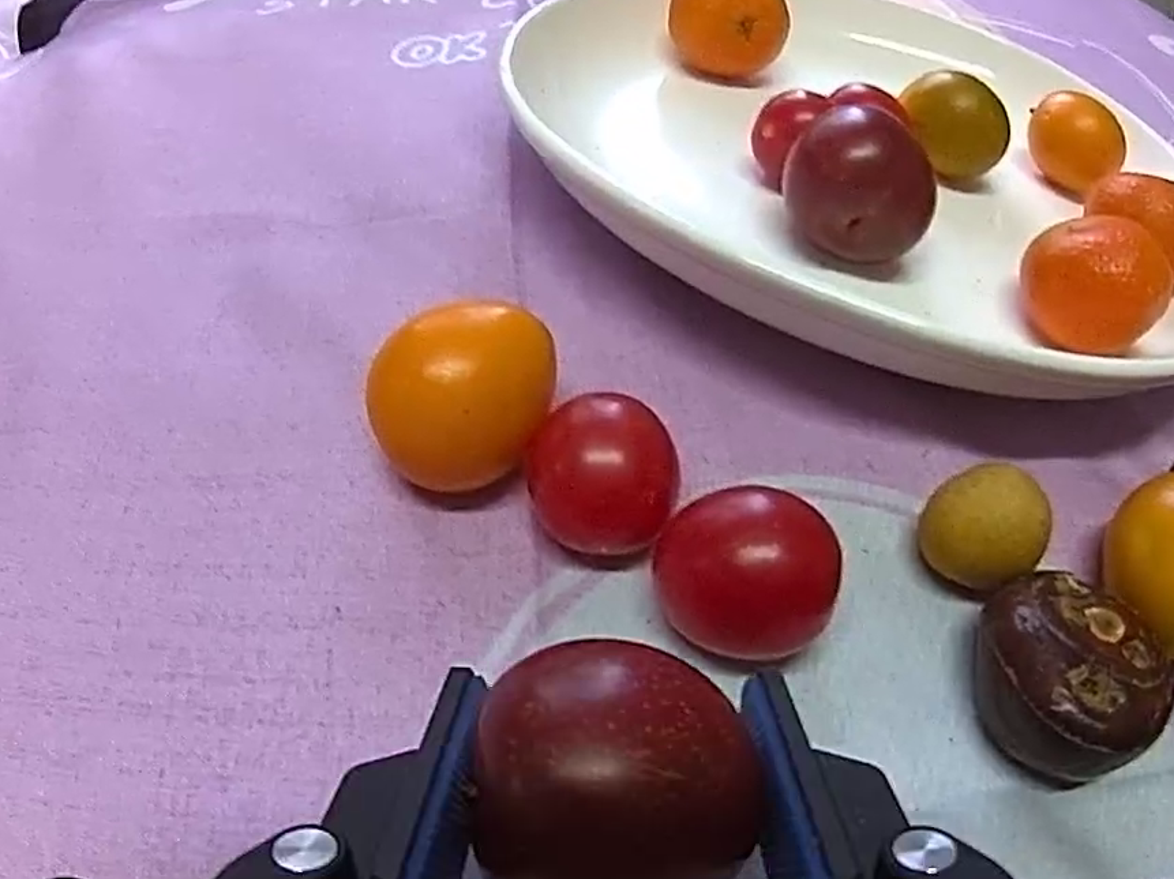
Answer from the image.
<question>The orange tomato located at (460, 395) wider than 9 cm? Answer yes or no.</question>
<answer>No.</answer>
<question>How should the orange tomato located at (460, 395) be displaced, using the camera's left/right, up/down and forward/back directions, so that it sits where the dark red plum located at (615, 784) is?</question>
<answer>Right: 2.8 cm; down: 4.9 cm; back: 6.0 cm.</answer>
